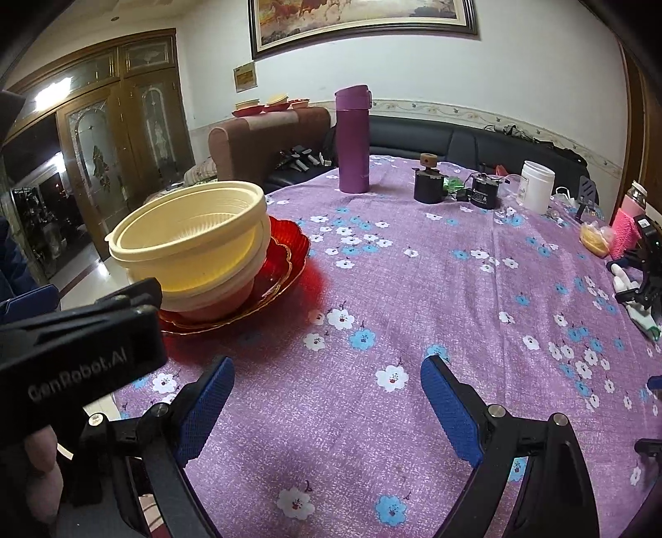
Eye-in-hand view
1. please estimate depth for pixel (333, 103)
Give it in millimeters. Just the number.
1627
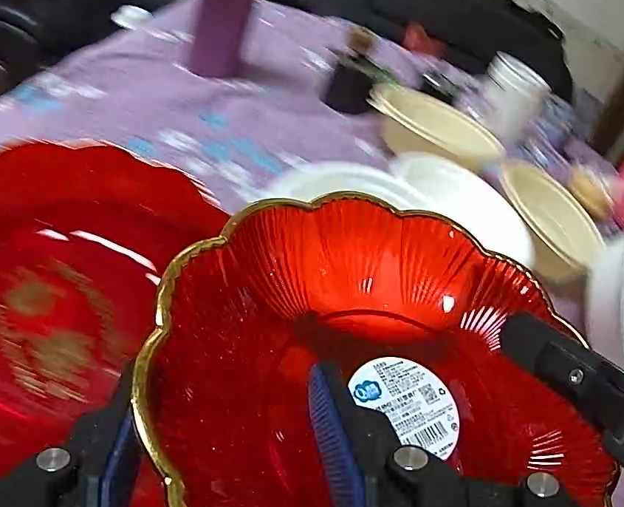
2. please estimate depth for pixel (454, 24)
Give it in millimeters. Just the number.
1415
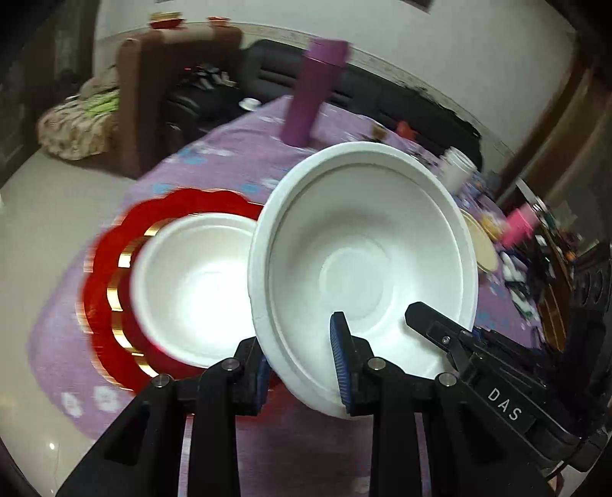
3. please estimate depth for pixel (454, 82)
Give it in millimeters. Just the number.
1072
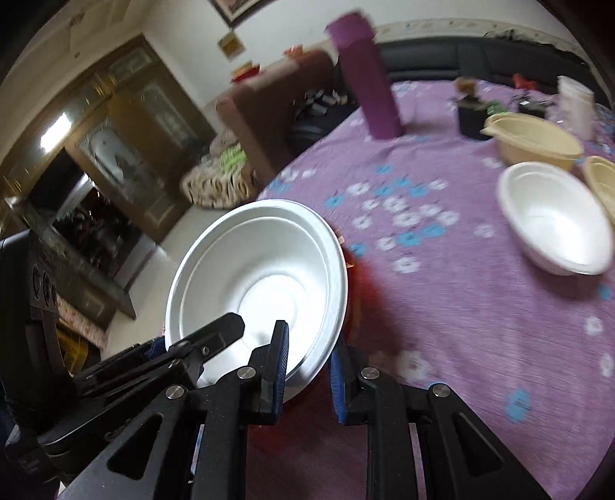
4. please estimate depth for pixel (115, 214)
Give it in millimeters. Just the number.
3079
